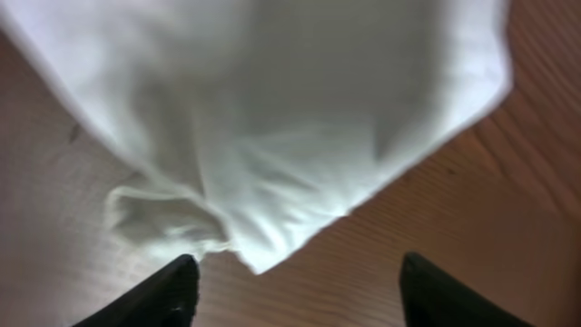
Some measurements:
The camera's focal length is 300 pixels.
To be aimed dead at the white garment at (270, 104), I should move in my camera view up.
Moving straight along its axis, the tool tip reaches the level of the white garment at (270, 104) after 3.5 inches.
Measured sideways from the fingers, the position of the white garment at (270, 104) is 0.4 inches to the left.
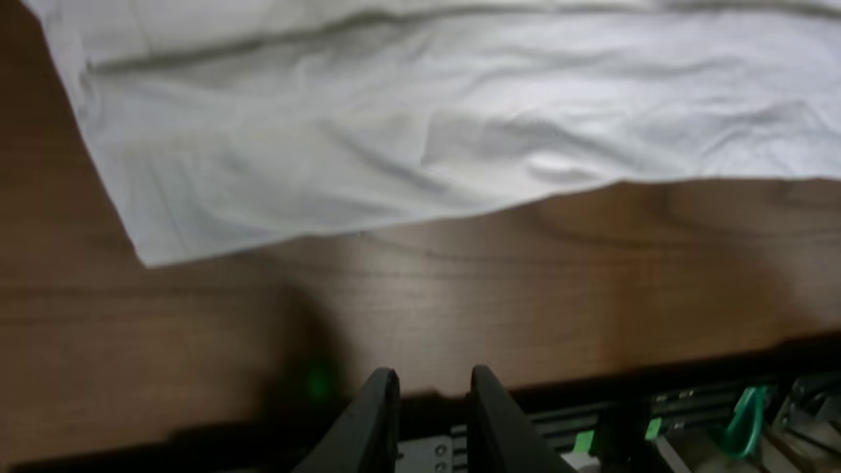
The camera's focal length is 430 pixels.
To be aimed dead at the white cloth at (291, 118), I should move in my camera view up.
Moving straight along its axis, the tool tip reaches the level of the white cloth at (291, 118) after 5.2 inches.
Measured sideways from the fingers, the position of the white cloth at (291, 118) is 2.4 inches to the left.
